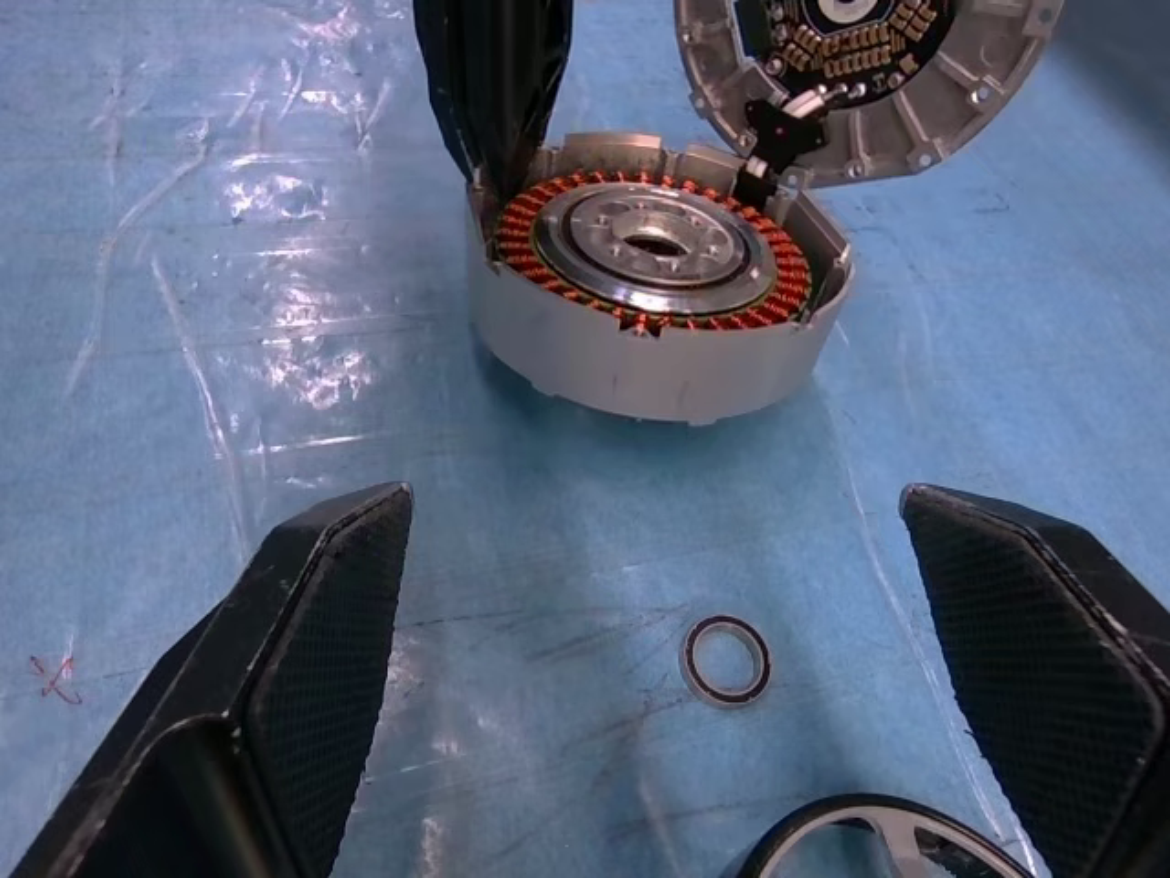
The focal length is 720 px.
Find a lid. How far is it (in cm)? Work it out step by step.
Pixel: (911, 74)
Endpoints: (693, 93), (1015, 93)
Size in pixels = 1015 - 693 = 322 px
Physical size ≈ 7.4 cm
Distance = focal length · physical size / size in pixels = 720 · 7.4 / 322 = 16.5 cm
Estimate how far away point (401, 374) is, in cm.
18.5
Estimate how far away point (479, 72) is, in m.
0.146
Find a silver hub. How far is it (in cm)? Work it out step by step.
Pixel: (648, 247)
Endpoints: (536, 219), (774, 279)
Size in pixels = √((774 - 536)² + (279 - 219)²) = 245 px
Physical size ≈ 5.7 cm
Distance = focal length · physical size / size in pixels = 720 · 5.7 / 245 = 16.8 cm
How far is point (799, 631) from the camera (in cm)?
16.5
